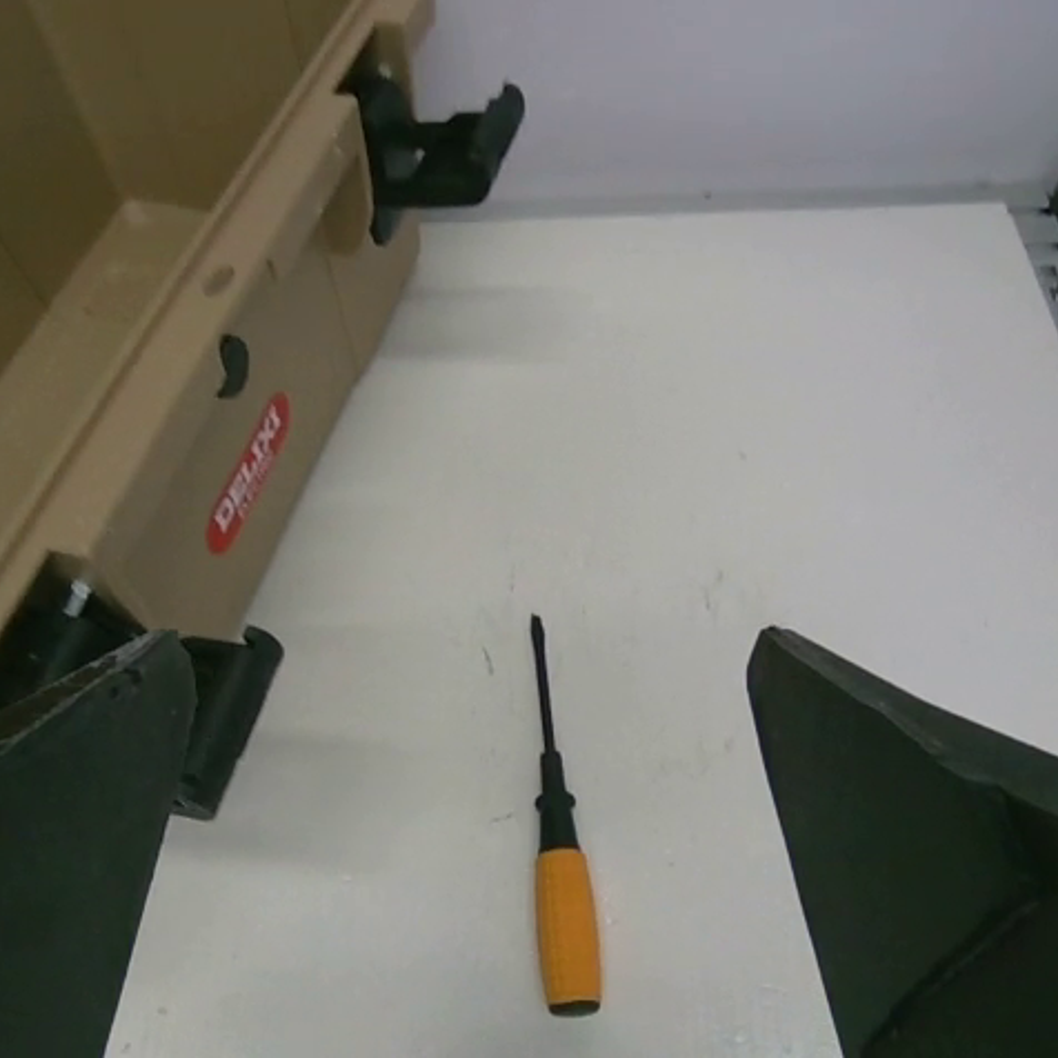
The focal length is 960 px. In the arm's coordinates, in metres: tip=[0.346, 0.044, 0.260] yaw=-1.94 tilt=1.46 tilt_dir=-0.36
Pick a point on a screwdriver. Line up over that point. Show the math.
Screwdriver: at (563, 892)
Where the gripper would land: (534, 939)
Gap right in the picture ~ 0.010 m
Gap up in the picture ~ 0.015 m
Picture right, in the arm's axes = (cos(yaw), sin(yaw)) = (cos(-1.94), sin(-1.94)) = (-0.361, -0.933)
Picture up, in the arm's axes = (-sin(yaw), cos(yaw)) = (0.933, -0.361)
Move = gap right * picture right + gap up * picture up = 0.010 * (-0.361, -0.933) + 0.015 * (0.933, -0.361) = (0.010, -0.015) m
New position = tip + move = (0.346, 0.044) + (0.010, -0.015) = (0.356, 0.029) m
Length of the move = sqrt(0.010**2 + (-0.015)**2) = 0.018 m
Already lined up (within 0.02 m)? 0.018 < 0.02, so yes
